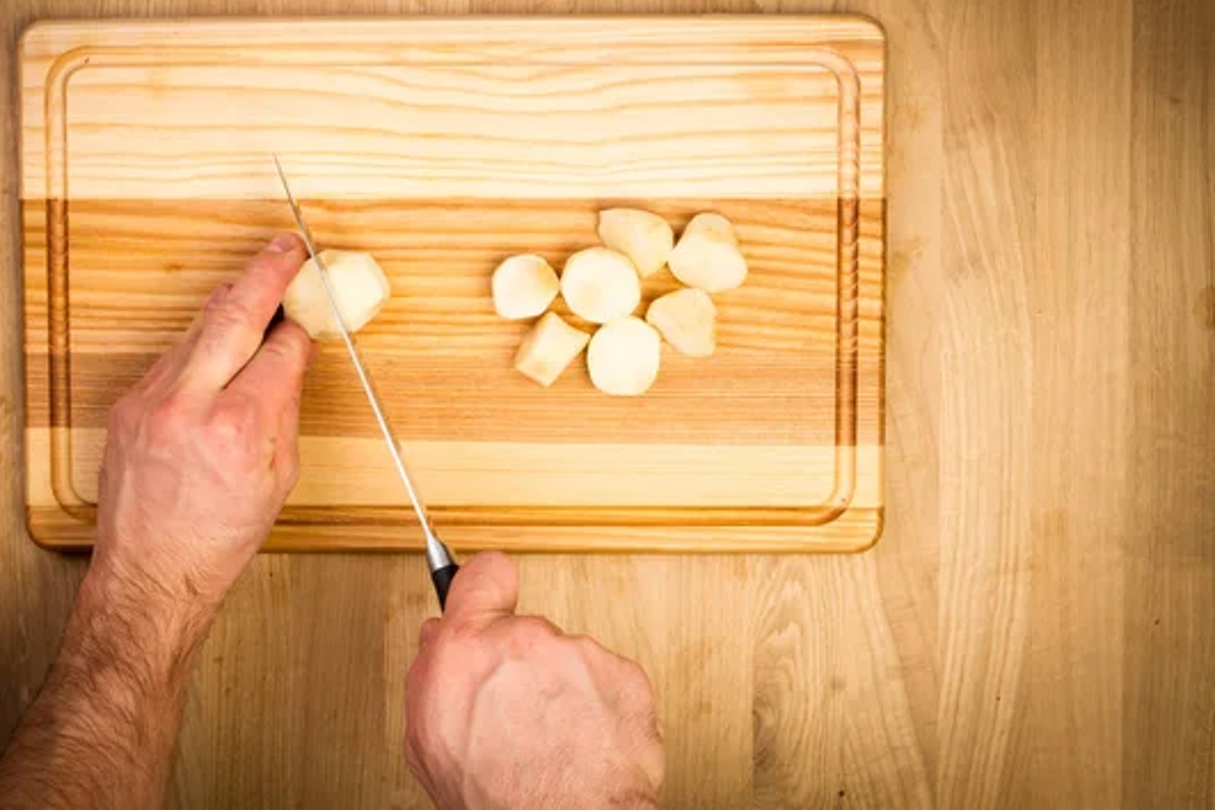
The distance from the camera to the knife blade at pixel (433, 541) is 73 centimetres.
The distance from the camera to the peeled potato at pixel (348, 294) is 78 centimetres.
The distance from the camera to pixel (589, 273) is 78 centimetres.
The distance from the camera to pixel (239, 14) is 83 centimetres.
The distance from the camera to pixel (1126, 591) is 83 centimetres.
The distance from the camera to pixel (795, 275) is 80 centimetres.
